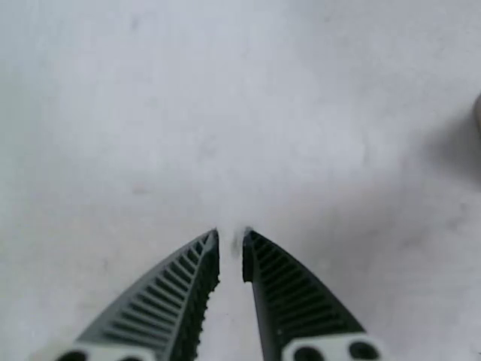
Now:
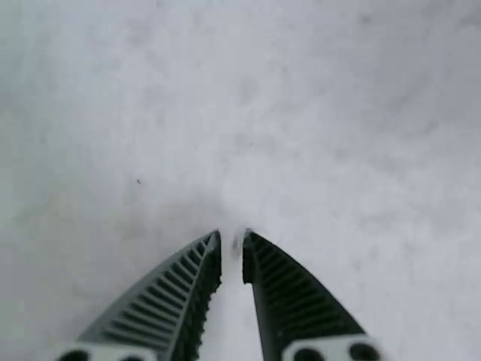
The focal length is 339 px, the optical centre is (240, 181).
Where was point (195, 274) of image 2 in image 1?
on the gripper
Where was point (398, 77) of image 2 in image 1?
hidden
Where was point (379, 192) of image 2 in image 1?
out of view
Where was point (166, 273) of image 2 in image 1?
on the gripper
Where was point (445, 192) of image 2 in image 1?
out of view
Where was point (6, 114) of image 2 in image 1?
out of view
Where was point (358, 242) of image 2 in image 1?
out of view
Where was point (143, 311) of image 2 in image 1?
on the gripper
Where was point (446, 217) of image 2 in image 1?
out of view
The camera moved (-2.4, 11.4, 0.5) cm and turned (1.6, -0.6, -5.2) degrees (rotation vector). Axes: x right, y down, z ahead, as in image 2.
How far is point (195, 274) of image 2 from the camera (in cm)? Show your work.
Match in image 1: it moves with the camera, so can't triangulate
Depth by eye: about 10.6 cm
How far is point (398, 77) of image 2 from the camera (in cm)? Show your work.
Match in image 1: hidden, so can't triangulate
Depth by eye: about 14.8 cm
